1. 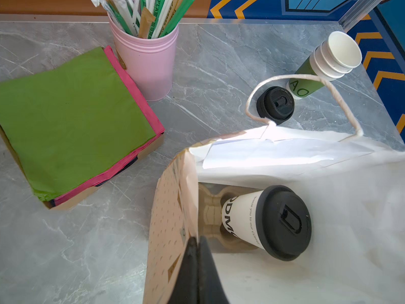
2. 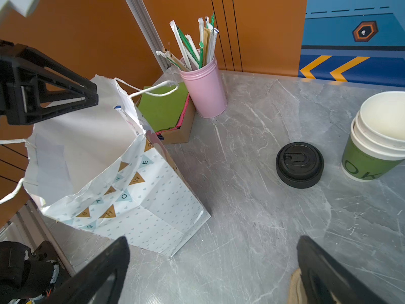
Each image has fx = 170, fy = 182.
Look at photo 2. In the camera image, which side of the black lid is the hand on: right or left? left
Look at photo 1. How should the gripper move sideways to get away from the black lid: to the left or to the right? left
